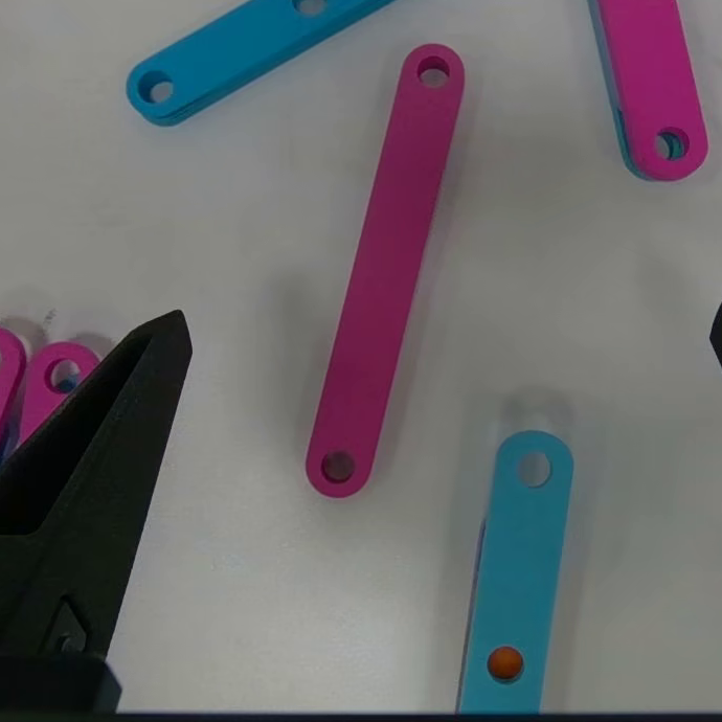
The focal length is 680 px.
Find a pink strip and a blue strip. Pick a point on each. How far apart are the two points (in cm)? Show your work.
Pink strip: at (401, 207), depth ≈ 18.8 cm
Blue strip: at (526, 509), depth ≈ 17.5 cm
Gap in the image plane ≈ 8.6 cm
Depth gap = 18.8 - 17.5 = 1.3 cm
Distance = sqrt(gap in the image plane^2 + depth gap^2) = sqrt(8.6^2 + 1.3^2) = 8.7 cm
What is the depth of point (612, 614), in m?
0.184
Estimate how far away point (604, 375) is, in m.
0.189
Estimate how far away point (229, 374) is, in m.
0.192
